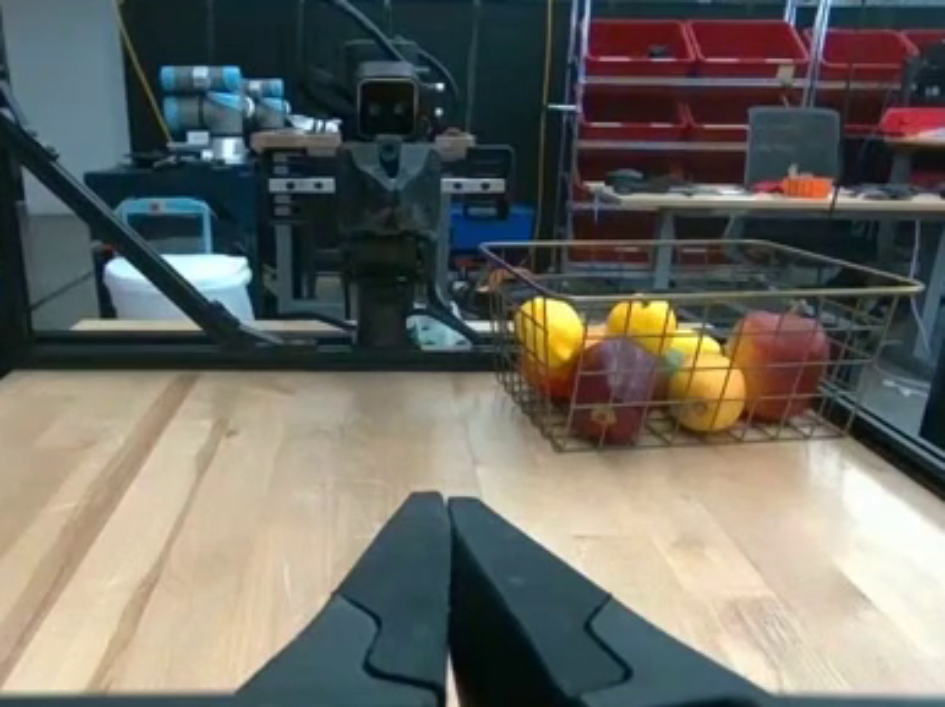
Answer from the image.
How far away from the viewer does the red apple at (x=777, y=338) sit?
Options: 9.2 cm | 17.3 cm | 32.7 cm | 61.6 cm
61.6 cm
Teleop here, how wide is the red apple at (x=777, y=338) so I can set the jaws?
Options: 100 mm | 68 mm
68 mm
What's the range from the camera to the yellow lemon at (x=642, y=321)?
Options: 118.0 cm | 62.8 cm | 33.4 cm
62.8 cm
